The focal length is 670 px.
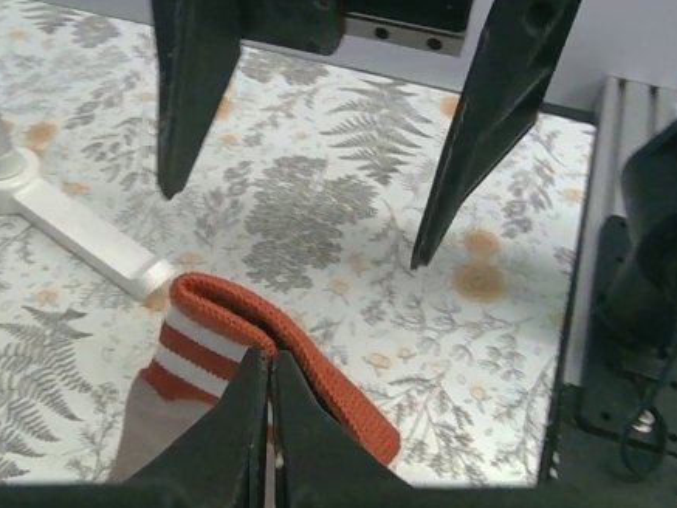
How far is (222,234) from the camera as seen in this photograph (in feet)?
1.74

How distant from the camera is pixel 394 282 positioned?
1.664 feet

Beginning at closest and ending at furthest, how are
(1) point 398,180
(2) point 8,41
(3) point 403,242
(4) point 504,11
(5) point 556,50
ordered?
(4) point 504,11, (5) point 556,50, (3) point 403,242, (1) point 398,180, (2) point 8,41

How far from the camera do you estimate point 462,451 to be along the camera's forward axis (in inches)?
16.49

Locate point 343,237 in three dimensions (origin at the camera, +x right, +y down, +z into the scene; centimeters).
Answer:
(0.2, -1.3, 53.6)

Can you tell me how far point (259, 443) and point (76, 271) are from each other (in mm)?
443

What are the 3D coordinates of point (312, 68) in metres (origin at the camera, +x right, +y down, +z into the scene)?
(-0.029, -0.191, 0.694)

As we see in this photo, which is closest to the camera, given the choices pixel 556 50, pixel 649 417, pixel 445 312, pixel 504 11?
pixel 504 11

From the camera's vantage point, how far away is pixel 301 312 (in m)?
0.48

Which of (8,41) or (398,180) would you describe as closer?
(398,180)

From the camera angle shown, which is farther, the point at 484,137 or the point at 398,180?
the point at 398,180

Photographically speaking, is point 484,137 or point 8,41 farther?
point 8,41

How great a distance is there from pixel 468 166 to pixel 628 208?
25.8 cm

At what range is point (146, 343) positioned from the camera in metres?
0.46

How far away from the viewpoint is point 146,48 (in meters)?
0.71

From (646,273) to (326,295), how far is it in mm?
211

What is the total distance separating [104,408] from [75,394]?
24 millimetres

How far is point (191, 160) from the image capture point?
9.33 inches

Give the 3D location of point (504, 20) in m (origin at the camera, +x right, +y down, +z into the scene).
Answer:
(0.045, -0.063, 0.188)

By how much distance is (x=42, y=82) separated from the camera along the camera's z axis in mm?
653

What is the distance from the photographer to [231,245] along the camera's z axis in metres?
0.52

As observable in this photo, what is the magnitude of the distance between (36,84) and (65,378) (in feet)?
1.18

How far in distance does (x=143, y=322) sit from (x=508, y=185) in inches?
12.95
